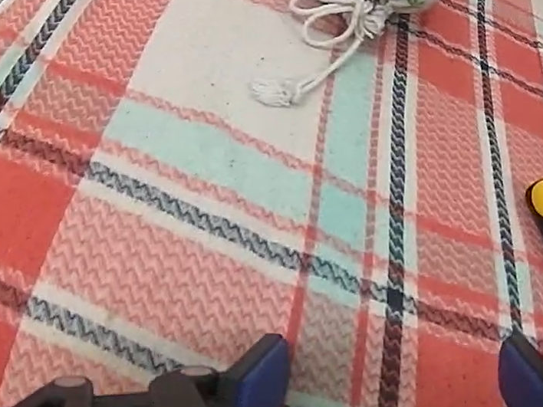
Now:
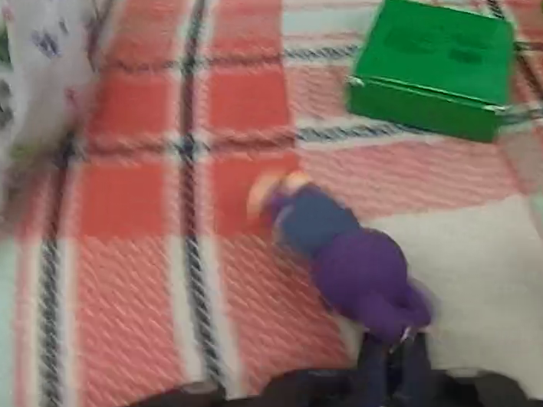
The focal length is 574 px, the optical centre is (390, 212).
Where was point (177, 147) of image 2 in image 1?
[478, 61]
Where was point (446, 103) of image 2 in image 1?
out of view
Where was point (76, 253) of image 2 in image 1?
[418, 85]
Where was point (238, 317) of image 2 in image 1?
[518, 169]
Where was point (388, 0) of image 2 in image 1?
out of view
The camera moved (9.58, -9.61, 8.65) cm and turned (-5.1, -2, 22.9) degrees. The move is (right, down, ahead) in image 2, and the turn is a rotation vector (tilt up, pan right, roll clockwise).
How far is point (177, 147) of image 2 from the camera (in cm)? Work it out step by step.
In image 1: (478, 61)
Lens distortion: too large to triangulate
Depth by eye ≈ 20.1 cm
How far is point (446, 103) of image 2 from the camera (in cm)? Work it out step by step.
In image 1: out of view, so can't triangulate
Depth by eye ≈ 20.7 cm
